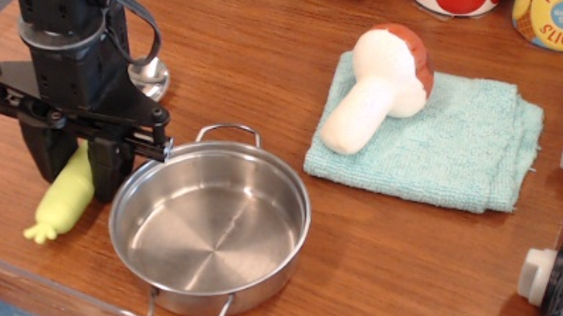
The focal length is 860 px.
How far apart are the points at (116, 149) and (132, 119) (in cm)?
2.2
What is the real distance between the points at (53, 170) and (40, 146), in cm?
2.3
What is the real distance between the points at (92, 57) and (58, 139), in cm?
7.3
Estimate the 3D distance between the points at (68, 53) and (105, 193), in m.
0.097
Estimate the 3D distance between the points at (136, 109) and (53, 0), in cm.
7.2
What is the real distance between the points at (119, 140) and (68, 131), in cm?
3.3
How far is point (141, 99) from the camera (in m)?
0.432
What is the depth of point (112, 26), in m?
0.422
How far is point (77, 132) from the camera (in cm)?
44.8
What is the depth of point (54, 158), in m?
0.469
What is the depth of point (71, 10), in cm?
38.1
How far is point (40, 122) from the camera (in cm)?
44.4
